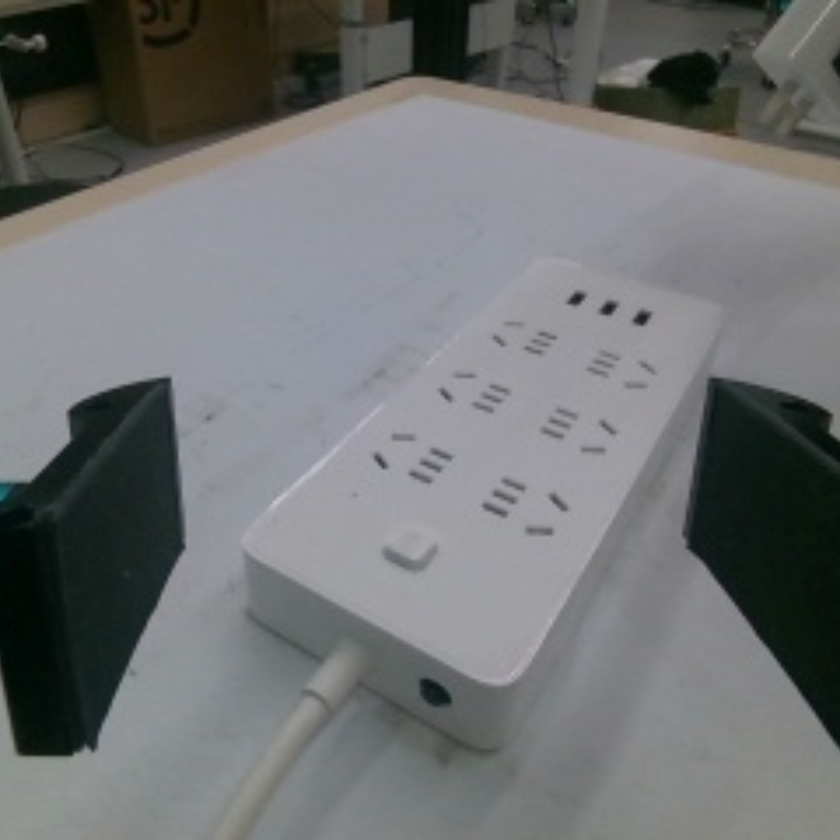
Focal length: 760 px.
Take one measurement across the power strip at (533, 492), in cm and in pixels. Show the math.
True size ≈ 8.6 cm
Endpoints: (386, 406), (613, 539)
Apparent size = √((613 − 386)² + (539 − 406)²) = 263 px
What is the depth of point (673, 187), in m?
0.496
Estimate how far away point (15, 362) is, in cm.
33.7
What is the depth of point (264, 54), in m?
2.613
